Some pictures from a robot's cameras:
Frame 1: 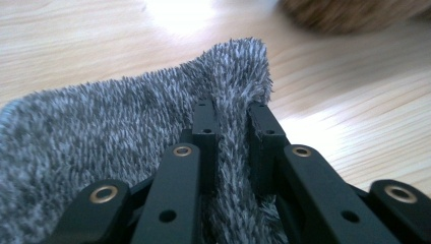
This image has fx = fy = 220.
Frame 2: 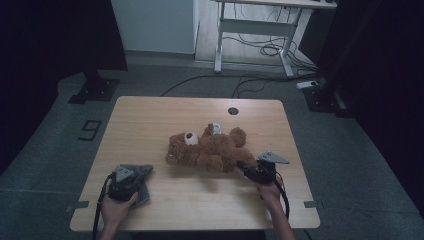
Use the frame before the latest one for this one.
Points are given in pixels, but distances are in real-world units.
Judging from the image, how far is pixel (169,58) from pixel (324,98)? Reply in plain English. A string stretched from pixel (169,58) to pixel (324,98) would measure 110 mm.
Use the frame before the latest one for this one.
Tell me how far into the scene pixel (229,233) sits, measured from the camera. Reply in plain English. Looking through the camera, pixel (229,233) is about 82 mm away.
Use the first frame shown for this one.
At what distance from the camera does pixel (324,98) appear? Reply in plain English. Along the camera's viewing axis, pixel (324,98) is 144 mm out.
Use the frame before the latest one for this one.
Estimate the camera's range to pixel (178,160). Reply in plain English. Pixel (178,160) lies at roughly 71 mm from the camera.
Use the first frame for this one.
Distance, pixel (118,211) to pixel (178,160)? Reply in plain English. From pixel (118,211) to pixel (178,160) it is 23 mm.
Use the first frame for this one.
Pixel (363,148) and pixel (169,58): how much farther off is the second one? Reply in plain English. How much farther pixel (169,58) is than pixel (363,148) from the camera: 30 mm.
